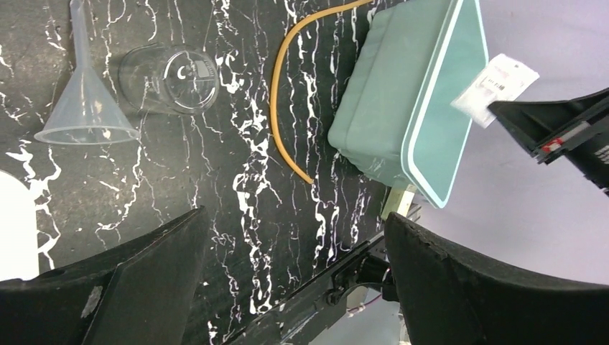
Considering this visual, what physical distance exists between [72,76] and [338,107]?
1.132 ft

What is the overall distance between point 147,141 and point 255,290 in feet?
0.809

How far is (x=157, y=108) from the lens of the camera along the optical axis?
0.926ft

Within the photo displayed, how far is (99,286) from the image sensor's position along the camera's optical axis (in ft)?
0.222

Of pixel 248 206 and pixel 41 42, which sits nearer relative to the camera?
pixel 41 42

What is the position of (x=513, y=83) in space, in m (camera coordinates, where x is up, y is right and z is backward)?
(0.121, 0.282, -0.404)

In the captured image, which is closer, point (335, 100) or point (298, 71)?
point (298, 71)

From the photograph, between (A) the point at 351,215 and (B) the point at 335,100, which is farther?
(A) the point at 351,215

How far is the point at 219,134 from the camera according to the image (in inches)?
13.22

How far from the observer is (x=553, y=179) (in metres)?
0.622

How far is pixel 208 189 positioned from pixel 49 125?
16.1cm

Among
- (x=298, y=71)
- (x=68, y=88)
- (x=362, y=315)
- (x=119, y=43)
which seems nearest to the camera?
(x=68, y=88)

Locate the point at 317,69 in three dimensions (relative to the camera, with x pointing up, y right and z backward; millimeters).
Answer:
(149, 25, -435)

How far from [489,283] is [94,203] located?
0.286m

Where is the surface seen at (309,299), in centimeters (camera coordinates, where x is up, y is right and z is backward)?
(-21.0, 1.7, -52.7)

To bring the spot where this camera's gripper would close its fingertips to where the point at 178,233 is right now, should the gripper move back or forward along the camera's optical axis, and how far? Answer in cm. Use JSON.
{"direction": "back", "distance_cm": 3.8}

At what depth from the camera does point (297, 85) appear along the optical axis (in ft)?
1.347

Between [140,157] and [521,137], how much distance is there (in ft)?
1.428

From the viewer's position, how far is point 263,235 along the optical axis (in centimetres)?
41.6

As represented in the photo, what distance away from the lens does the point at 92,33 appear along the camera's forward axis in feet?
0.773

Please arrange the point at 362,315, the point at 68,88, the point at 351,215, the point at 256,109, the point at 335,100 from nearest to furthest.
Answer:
the point at 68,88, the point at 256,109, the point at 335,100, the point at 351,215, the point at 362,315

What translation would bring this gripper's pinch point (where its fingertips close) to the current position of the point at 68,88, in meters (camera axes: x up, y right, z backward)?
(0.078, -0.156, -0.061)

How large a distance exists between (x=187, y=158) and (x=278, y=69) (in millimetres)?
154

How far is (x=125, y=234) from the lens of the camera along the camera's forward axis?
0.281m

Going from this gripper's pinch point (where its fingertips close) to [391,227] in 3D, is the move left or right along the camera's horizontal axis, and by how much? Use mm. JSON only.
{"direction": "right", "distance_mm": 43}

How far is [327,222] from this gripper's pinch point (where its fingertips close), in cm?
38.3

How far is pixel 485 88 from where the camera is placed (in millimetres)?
417
